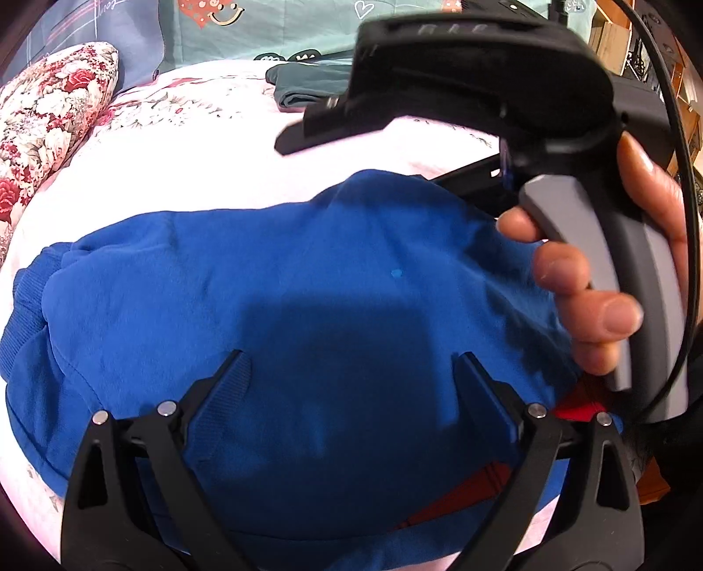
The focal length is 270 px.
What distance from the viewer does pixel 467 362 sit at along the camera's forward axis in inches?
4.07

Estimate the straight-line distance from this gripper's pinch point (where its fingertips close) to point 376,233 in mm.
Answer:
65

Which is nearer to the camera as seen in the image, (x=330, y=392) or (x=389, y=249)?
(x=330, y=392)

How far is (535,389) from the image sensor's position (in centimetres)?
11.3

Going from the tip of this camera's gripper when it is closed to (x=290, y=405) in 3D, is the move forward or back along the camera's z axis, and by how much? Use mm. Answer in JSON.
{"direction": "back", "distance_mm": 30}

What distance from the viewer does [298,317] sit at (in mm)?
124

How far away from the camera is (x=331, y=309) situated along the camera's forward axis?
0.420 feet

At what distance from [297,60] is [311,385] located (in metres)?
0.605

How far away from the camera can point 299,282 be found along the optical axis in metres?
0.133

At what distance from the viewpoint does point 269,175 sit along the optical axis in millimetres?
213

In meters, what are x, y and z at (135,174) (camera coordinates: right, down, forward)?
(-0.221, -0.107, 0.195)

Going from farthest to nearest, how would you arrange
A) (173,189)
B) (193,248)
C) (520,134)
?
(173,189), (193,248), (520,134)

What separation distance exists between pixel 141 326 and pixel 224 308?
44 millimetres

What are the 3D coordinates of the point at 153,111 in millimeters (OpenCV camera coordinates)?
(-326, -276, 288)

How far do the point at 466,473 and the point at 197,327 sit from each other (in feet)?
0.449

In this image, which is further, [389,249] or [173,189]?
[173,189]

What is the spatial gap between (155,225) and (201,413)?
10.5cm

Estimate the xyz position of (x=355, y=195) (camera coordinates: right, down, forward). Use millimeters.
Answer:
(2, -50, 158)

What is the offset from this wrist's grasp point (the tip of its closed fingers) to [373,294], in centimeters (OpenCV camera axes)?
(1.1, -2.7, 0.4)

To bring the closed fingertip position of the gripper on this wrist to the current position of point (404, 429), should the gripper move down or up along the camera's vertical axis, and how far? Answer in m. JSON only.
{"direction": "down", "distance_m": 0.029}

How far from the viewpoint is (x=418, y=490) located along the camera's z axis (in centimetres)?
8.2

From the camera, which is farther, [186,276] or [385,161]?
[385,161]

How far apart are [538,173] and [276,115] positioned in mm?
318

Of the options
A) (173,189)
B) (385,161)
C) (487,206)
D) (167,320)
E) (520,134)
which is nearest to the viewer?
(520,134)

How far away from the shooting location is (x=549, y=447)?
0.157 feet

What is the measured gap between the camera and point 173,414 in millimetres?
62

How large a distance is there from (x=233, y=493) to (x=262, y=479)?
15 mm
